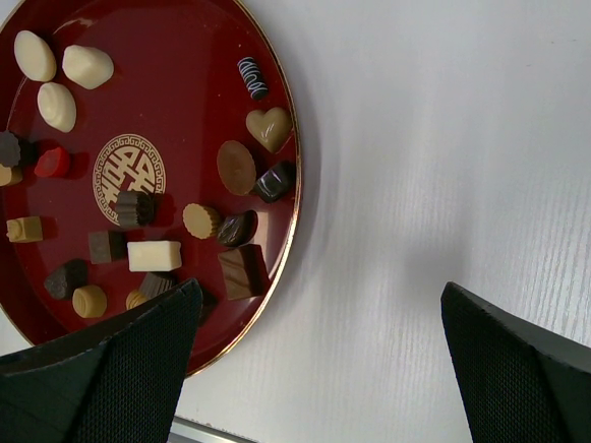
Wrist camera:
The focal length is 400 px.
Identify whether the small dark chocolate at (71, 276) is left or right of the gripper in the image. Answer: left
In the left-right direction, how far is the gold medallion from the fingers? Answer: left 14.6 centimetres
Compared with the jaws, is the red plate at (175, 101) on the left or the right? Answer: left
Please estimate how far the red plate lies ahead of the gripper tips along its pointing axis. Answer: ~17.6 centimetres
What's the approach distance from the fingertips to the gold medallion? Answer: ~15.5 centimetres
